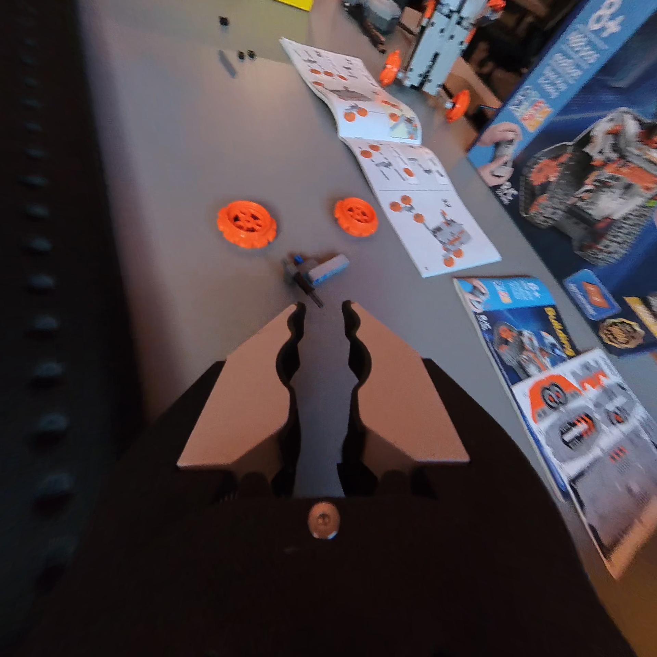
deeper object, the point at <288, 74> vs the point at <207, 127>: point at <288, 74>
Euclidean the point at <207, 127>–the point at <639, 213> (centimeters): 40
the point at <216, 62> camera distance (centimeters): 28
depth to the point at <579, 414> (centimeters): 24
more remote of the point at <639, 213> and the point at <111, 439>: point at <639, 213>
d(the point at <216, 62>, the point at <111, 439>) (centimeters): 36
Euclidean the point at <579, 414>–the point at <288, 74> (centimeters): 46
